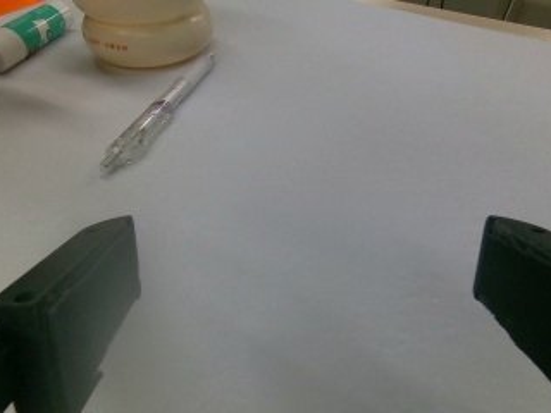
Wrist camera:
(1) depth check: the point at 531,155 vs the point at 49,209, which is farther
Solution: the point at 531,155
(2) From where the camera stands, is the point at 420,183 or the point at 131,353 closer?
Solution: the point at 131,353
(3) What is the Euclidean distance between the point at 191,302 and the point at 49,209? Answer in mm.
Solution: 92mm
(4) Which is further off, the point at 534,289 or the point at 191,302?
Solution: the point at 191,302
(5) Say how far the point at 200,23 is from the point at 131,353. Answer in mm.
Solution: 248mm
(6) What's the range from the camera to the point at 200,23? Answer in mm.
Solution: 285mm
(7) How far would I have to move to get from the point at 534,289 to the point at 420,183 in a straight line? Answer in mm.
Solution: 124mm
